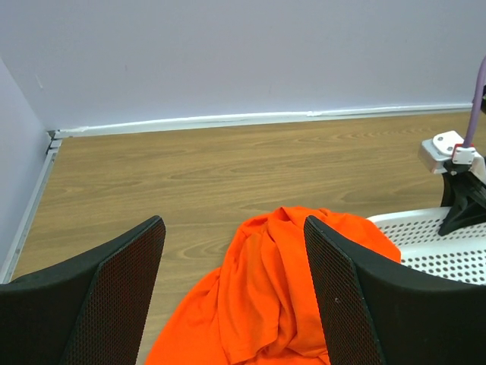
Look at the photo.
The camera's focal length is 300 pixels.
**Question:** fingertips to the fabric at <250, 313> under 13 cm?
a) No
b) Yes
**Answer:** a

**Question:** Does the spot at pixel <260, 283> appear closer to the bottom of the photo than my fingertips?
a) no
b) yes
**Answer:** b

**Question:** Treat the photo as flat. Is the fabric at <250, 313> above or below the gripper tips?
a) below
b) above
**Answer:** a

